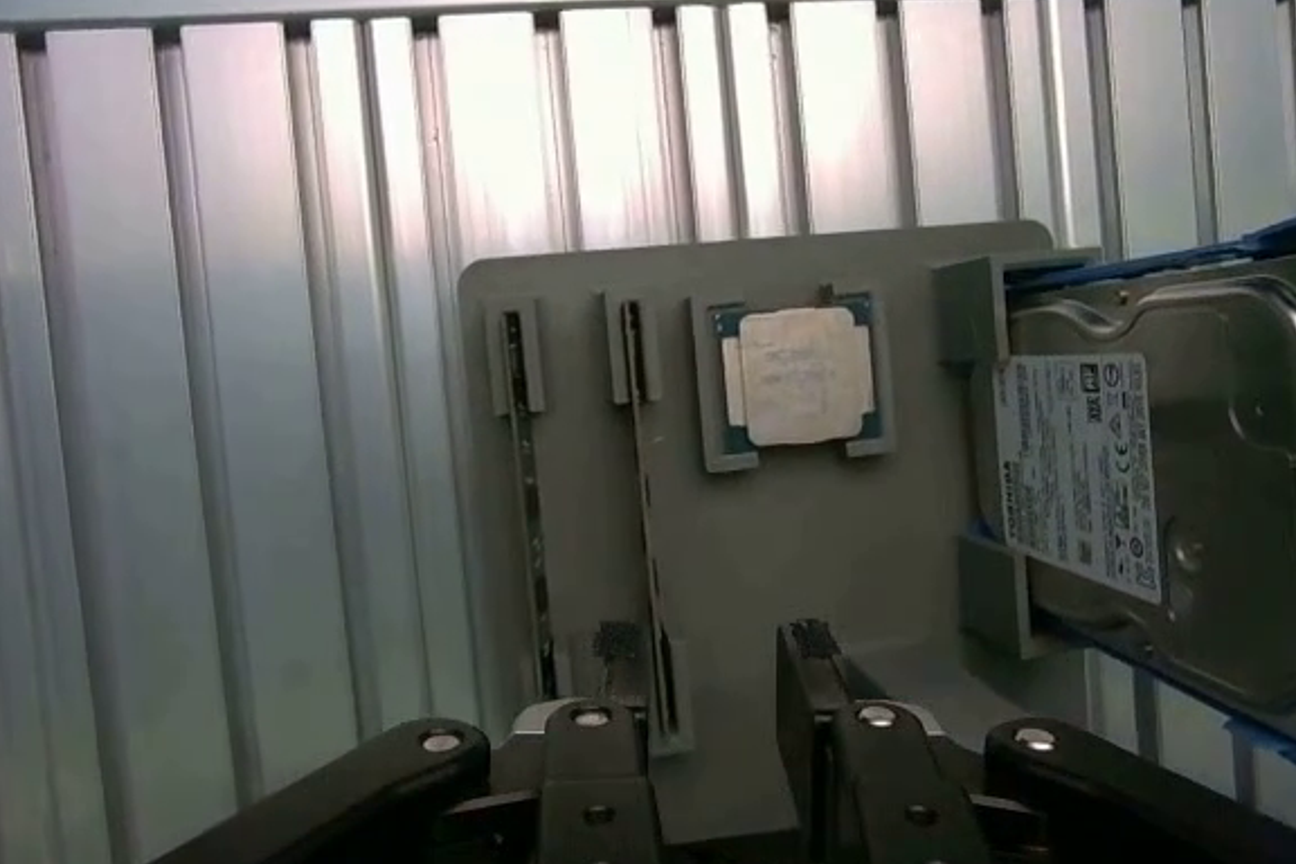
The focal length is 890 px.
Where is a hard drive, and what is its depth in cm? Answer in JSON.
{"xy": [1252, 505], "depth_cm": 18.4}
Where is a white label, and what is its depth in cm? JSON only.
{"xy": [1078, 471], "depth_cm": 24.2}
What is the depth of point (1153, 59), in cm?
32.6
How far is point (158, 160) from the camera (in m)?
0.279
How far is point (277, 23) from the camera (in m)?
0.284
